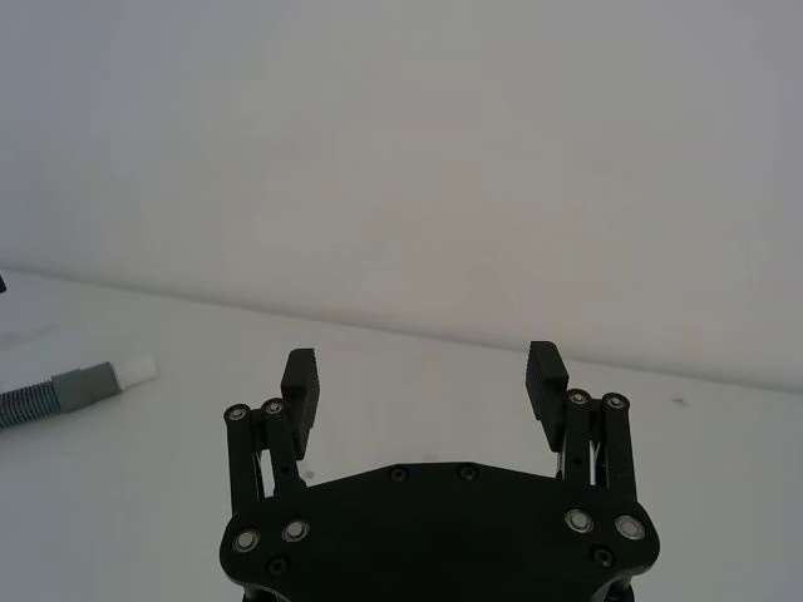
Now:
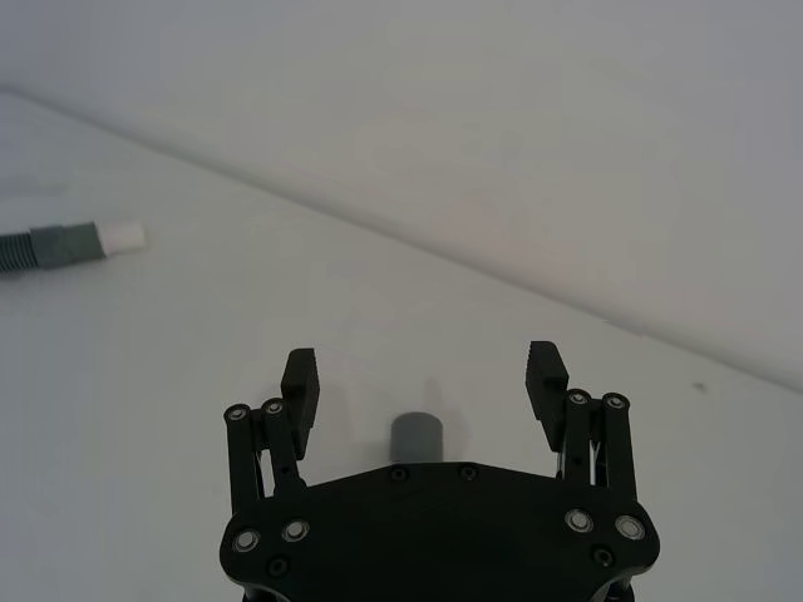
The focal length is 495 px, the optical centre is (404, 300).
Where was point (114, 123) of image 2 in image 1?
[109, 277]
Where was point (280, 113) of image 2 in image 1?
[260, 240]
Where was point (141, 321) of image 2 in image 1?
[163, 442]
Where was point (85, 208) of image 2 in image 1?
[95, 353]
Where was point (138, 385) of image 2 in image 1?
[170, 499]
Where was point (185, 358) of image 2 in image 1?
[209, 466]
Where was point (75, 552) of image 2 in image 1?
out of view
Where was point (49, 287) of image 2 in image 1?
[72, 428]
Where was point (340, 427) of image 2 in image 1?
hidden
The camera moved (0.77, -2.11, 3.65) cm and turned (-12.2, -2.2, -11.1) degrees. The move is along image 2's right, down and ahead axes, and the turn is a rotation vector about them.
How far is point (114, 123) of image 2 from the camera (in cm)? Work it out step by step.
In image 1: (109, 277)
Lens distortion: small
With the camera's turn undone = (109, 277) rotated by (12.2, 2.2, 11.1) degrees = (142, 114)
Shift in x = 142 - 114 = 28 px
Pixels from centre = 142 - 404 = -262 px
Depth = (focal length × move right - pixels from centre × move ahead) / shift = (495 × 0.77 - (-262) × 3.65) / 28 = (381.15 - (-956.3)) / 28 = 1337.45 / 28 = 47.8 cm
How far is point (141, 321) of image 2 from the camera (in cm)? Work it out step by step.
In image 1: (163, 442)
Lens distortion: small
With the camera's turn undone = (163, 442) rotated by (12.2, 2.2, 11.1) degrees = (180, 288)
Shift in x = 180 - 141 = 39 px
Pixels from centre = 180 - 404 = -224 px
Depth = (focal length × move right - pixels from centre × move ahead) / shift = (495 × 0.77 - (-224) × 3.65) / 39 = (381.15 - (-817.6)) / 39 = 1198.75 / 39 = 30.7 cm
